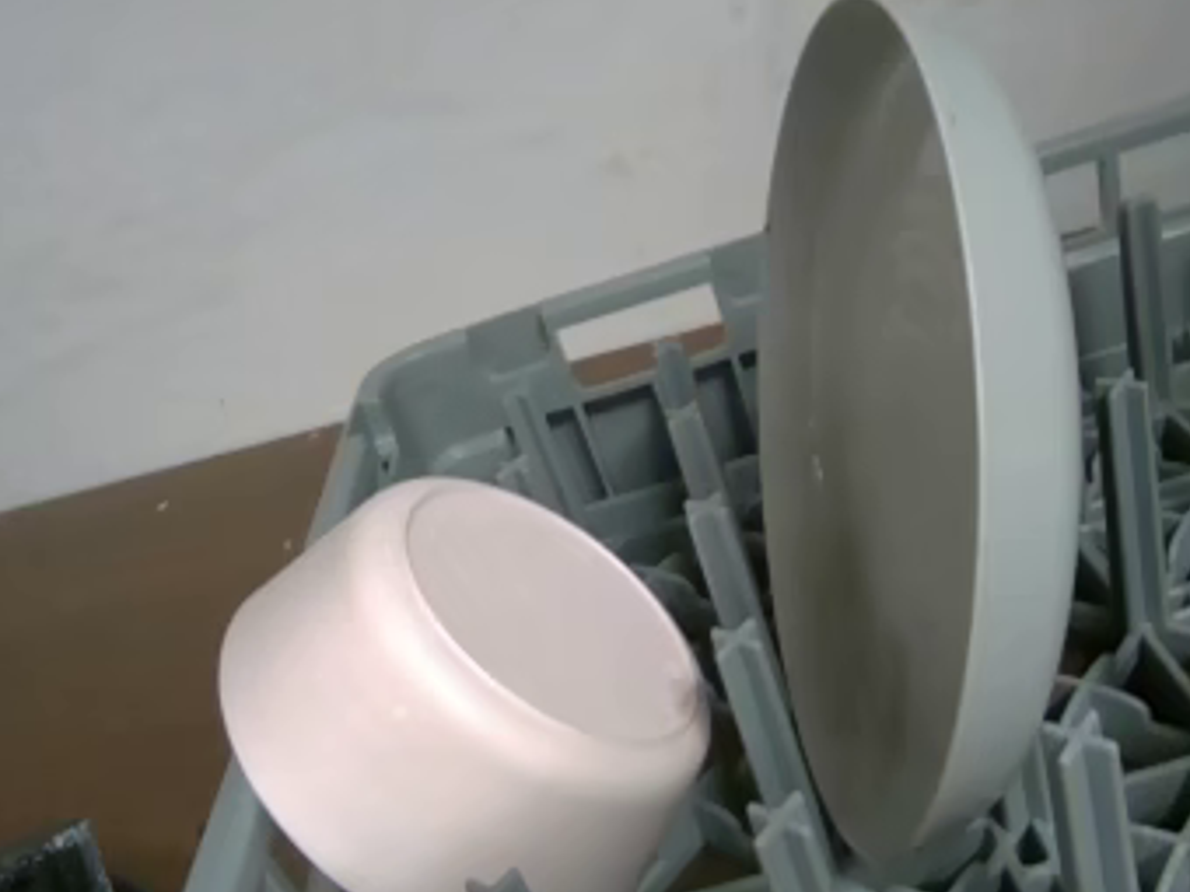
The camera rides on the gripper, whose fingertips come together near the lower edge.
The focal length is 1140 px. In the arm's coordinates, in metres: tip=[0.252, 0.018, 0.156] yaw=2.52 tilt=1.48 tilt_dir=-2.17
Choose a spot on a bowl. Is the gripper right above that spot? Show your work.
Bowl: pixel (467, 697)
Going straight down, the gripper lands: below the picture
Error right in the picture ≈ -0.056 m
Error up in the picture ≈ 0.104 m
Picture right, in the arm's axes = (cos(yaw), sin(yaw)) = (cos(2.52), sin(2.52)) = (-0.813, 0.582)
Picture up, in the arm's axes = (-sin(yaw), cos(yaw)) = (-0.582, -0.813)
Move = error right × picture right + error up × picture up = -0.056 × (-0.813, 0.582) + 0.104 × (-0.582, -0.813) = (-0.015, -0.117) m
New position = tip + move = (0.252, 0.018) + (-0.015, -0.117) = (0.237, -0.099) m
Length of the move = √((-0.015)² + (-0.117)²) = 0.118 m
Lined up (within 0.02 m)? 0.118 ≥ 0.02, so no
